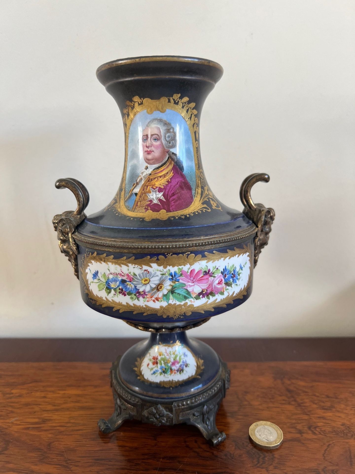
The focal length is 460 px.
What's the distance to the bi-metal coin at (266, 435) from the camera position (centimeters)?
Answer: The bi-metal coin at (266, 435) sits about 32.1 centimeters away.
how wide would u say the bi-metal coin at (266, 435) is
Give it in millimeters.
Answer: Approximately 25 millimeters.
